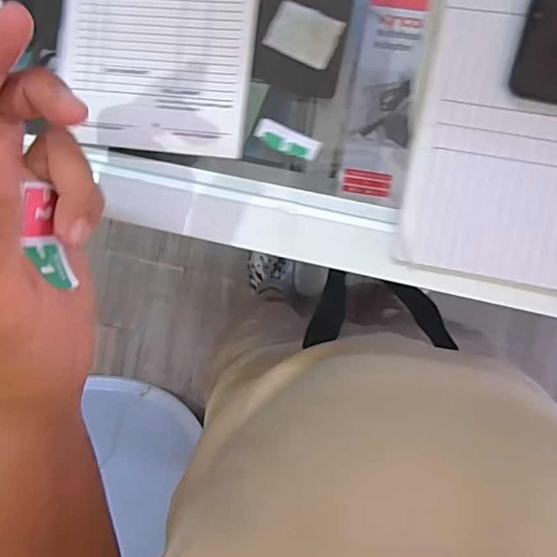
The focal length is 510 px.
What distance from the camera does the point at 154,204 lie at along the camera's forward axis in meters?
0.277

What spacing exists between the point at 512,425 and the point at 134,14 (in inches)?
11.69

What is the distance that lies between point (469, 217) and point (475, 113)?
5.3 cm

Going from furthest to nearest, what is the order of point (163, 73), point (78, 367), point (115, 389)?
1. point (115, 389)
2. point (163, 73)
3. point (78, 367)

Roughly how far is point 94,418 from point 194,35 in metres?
1.180

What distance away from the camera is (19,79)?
18.5cm

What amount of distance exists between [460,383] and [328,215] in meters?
0.147

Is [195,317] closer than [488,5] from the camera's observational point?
No

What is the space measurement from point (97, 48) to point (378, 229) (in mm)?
185

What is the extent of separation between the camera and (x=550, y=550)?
209mm

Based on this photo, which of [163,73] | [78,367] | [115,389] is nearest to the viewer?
[78,367]

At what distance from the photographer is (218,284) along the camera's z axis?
1377 millimetres

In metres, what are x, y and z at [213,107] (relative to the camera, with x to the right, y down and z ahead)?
(-0.036, -0.094, 0.264)

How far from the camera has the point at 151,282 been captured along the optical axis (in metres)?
1.402

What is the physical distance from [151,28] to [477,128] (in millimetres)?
181

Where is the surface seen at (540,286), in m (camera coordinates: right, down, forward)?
(0.130, 0.002, 0.271)

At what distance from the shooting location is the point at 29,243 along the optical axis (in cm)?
21.1

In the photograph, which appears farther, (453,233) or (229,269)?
(229,269)

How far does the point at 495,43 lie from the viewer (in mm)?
250

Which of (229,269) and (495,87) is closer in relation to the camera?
(495,87)

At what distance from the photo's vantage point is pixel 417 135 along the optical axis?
0.261 meters

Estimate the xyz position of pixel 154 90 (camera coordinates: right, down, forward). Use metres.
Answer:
(-0.069, -0.104, 0.264)

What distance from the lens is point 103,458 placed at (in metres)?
1.271
